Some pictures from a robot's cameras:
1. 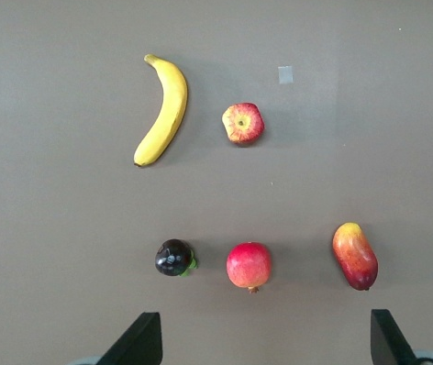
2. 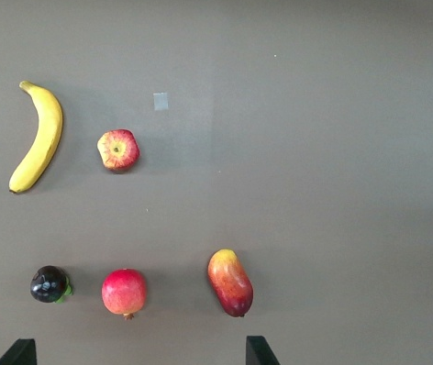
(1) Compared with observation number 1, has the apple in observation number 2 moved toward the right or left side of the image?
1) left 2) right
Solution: 1
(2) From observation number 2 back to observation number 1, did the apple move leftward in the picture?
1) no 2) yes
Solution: 1
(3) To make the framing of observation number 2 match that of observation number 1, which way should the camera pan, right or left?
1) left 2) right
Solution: 1
